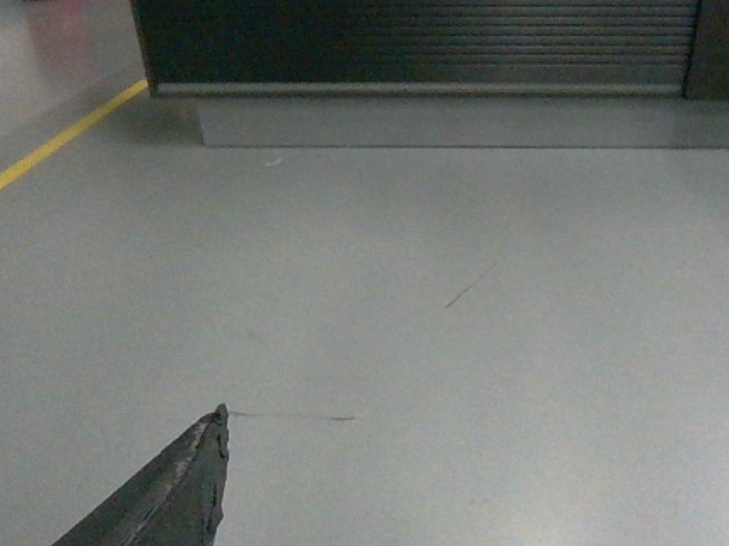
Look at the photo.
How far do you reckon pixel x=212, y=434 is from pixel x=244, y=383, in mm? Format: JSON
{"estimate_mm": 982}
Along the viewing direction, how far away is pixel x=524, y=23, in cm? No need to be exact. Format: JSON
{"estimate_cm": 159}
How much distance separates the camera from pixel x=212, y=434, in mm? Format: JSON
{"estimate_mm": 99}
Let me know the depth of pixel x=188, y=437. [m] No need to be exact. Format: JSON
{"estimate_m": 0.10}
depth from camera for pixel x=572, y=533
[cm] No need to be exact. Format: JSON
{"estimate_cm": 77}
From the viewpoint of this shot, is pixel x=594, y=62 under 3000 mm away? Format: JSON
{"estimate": true}
